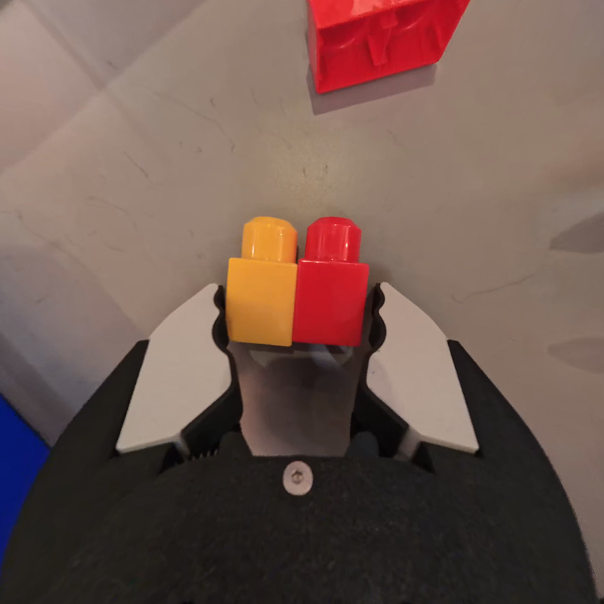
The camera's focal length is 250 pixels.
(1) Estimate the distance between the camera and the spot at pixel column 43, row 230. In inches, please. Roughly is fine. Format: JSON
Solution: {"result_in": 6}
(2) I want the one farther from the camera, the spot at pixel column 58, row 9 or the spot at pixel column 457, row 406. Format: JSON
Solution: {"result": "spot at pixel column 58, row 9"}
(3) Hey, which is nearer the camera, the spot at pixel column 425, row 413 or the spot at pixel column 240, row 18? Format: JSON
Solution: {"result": "spot at pixel column 425, row 413"}
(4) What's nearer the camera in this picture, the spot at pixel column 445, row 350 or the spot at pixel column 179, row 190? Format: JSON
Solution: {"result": "spot at pixel column 445, row 350"}
